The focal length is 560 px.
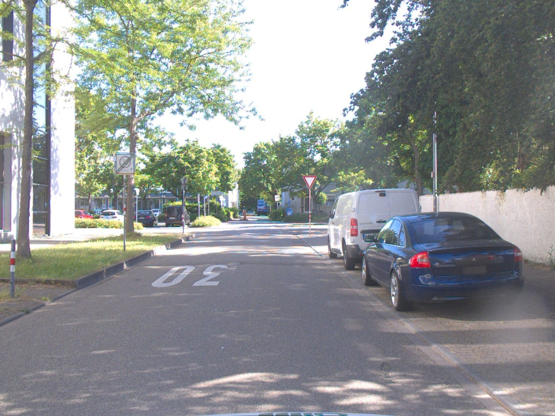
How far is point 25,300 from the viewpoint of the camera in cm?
943

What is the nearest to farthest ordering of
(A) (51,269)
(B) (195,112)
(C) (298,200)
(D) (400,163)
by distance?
1. (A) (51,269)
2. (B) (195,112)
3. (D) (400,163)
4. (C) (298,200)

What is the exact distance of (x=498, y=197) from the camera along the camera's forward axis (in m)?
15.4

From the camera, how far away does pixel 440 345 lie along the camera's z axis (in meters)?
6.48

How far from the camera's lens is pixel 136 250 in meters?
18.1

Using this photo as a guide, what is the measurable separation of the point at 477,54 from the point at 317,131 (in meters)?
50.7

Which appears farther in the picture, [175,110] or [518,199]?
[175,110]

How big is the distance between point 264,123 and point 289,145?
102 ft

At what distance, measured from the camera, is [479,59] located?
7540 millimetres

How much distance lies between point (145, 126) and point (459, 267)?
2199cm

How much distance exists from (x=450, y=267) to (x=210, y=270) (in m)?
7.33

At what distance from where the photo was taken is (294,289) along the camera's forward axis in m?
10.6

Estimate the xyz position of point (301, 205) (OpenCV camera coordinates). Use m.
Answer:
(3.05, -0.29, 69.66)

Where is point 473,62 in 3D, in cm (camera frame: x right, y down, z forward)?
(263, -186, 753)

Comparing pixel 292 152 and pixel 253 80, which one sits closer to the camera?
pixel 253 80

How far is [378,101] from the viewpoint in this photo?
7417 mm

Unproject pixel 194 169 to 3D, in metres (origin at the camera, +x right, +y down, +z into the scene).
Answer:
(-7.57, -3.37, 50.67)

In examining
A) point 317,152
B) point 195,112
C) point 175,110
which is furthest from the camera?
point 317,152

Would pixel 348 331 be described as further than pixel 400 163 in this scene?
No

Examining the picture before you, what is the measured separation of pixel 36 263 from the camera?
1270cm

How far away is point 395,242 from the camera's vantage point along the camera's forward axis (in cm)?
932

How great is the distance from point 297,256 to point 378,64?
11.1 metres

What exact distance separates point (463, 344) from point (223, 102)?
2201cm
